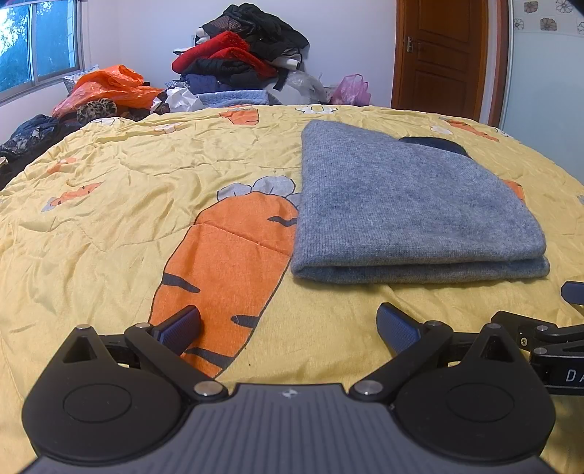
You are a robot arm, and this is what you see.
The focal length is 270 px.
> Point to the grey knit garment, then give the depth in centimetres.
x=408, y=204, 18.3 centimetres
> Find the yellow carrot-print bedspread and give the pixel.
x=145, y=190
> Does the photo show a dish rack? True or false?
false
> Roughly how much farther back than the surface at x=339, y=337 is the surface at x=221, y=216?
9.0 centimetres
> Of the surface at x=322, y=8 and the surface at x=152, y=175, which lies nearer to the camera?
the surface at x=152, y=175
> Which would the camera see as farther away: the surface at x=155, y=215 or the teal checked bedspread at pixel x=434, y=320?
This photo doesn't show any teal checked bedspread.
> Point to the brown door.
x=442, y=54
